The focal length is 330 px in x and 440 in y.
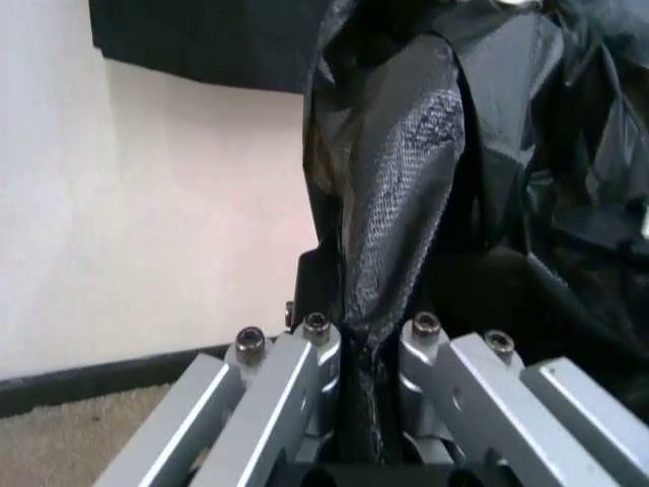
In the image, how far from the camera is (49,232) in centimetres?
37.7

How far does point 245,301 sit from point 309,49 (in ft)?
1.049

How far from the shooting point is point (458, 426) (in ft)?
0.252

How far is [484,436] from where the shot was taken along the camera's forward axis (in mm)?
69

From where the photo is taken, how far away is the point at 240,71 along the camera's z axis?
0.334 meters

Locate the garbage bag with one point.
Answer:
(527, 152)

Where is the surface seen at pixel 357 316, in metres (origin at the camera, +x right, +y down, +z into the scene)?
(0.010, 0.015, 0.099)

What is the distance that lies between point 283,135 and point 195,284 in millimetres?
215

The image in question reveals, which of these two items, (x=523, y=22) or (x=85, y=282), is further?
(x=85, y=282)

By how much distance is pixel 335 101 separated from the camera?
13.4 cm

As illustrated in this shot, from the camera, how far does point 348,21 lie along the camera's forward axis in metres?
0.135

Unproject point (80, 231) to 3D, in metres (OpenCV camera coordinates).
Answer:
(-0.293, -0.014, 0.391)

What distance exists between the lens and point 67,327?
44.1 centimetres

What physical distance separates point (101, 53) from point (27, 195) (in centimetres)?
14.5

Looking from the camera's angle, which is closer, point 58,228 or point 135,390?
point 58,228

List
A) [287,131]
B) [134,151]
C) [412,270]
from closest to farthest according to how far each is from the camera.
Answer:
[412,270] → [134,151] → [287,131]

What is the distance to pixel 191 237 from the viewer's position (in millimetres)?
456

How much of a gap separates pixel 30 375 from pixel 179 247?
9.68 inches
